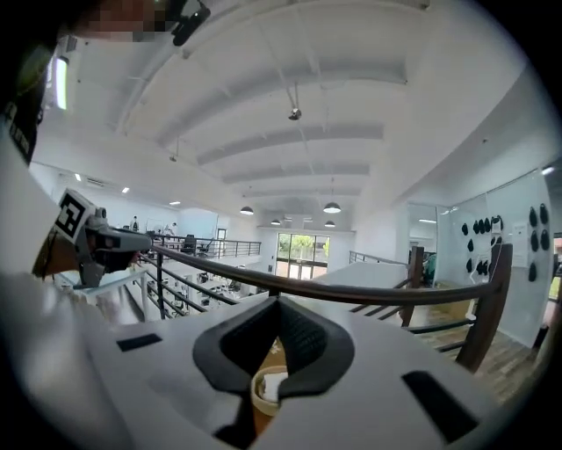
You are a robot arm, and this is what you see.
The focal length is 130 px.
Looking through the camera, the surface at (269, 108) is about 207 centimetres away.
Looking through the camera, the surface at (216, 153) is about 351 centimetres away.
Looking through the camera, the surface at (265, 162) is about 404 centimetres away.
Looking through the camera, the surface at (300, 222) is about 668 centimetres away.
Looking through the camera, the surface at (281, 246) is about 765 centimetres away.
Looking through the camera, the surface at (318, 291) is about 60 centimetres away.
